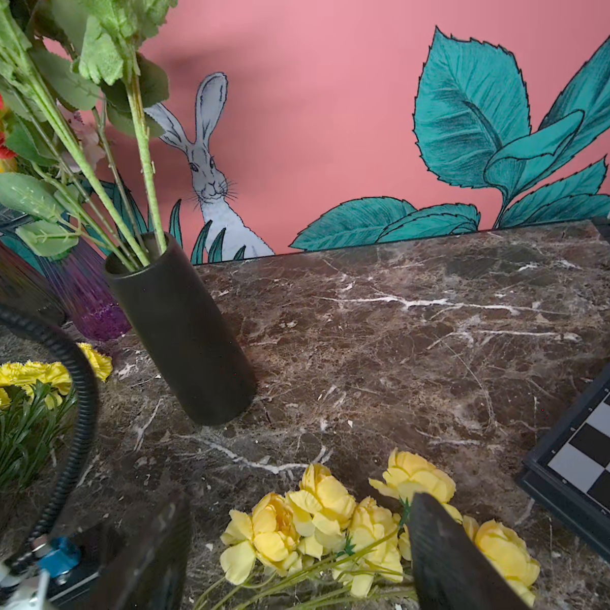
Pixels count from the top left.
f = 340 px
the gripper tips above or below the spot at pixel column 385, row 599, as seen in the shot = above
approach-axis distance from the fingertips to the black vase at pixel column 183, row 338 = 224 millimetres
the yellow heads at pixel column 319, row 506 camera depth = 286 millimetres
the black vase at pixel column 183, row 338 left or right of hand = left
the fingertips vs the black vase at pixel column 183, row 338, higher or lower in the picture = lower
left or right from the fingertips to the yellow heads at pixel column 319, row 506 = right
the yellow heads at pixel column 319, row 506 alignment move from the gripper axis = right by 18 millimetres, down by 174 millimetres
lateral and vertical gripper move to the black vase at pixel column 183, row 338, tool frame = left by 112 millimetres, down by 81 millimetres
